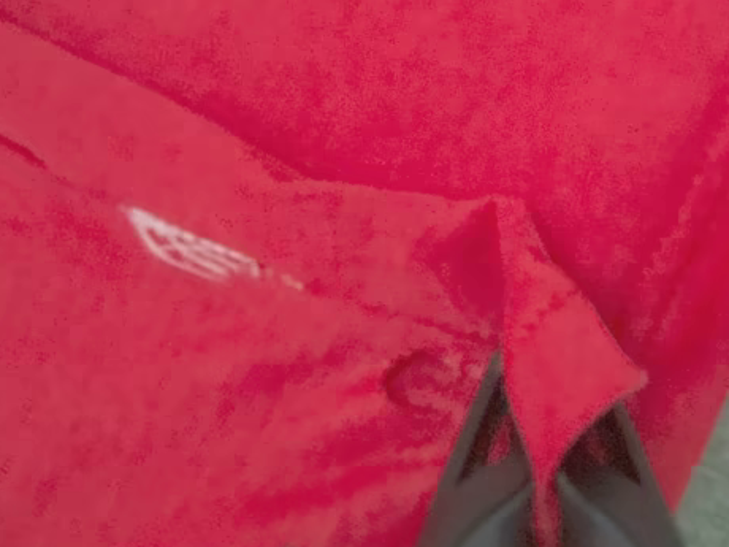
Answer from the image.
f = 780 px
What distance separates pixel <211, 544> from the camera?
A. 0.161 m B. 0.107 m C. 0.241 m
B. 0.107 m
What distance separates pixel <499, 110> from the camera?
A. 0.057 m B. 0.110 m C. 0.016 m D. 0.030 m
B. 0.110 m
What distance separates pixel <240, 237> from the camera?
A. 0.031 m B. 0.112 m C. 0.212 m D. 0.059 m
B. 0.112 m
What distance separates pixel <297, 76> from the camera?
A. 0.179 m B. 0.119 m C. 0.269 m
B. 0.119 m
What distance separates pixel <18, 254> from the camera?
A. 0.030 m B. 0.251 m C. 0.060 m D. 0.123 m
D. 0.123 m
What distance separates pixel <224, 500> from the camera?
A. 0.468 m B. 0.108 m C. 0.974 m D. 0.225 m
B. 0.108 m
